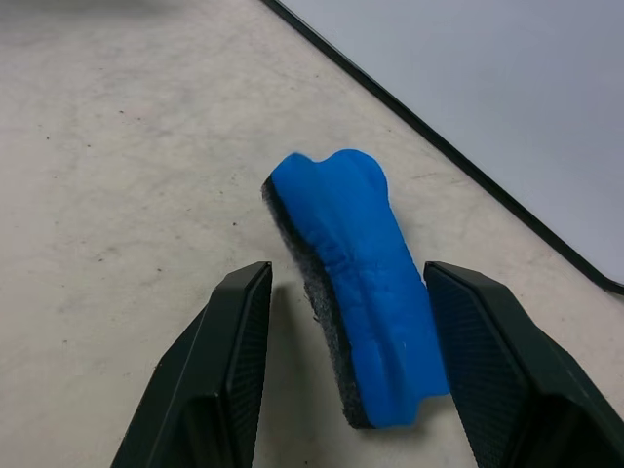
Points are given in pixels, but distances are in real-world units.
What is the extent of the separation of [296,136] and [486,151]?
2.77 inches

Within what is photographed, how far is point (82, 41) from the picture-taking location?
0.152 m

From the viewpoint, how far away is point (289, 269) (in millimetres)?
121

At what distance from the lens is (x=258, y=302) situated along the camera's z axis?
93mm

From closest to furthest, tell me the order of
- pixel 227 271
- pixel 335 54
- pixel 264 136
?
1. pixel 227 271
2. pixel 264 136
3. pixel 335 54

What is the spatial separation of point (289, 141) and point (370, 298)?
0.244ft

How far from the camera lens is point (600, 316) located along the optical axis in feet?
0.434

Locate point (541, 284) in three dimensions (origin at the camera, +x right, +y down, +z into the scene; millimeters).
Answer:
(83, 18, 134)

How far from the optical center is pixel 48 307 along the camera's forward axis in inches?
4.09

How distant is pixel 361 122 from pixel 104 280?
11.0cm

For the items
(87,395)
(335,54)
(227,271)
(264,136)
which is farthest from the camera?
(335,54)

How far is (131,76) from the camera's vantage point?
148 mm

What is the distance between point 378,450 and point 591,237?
3.94 inches

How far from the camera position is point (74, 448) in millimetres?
89

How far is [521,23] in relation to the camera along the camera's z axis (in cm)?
11.6

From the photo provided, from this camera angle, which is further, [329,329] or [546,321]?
[546,321]

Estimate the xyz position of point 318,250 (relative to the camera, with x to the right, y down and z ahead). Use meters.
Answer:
(0.003, 0.005, 0.107)

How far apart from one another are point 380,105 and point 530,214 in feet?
0.240

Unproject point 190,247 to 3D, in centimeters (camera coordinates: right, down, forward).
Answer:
(-3.6, 0.4, 12.0)

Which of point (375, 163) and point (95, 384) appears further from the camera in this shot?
point (375, 163)

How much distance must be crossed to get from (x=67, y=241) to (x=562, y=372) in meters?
0.126

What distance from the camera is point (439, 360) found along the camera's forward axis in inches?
3.83
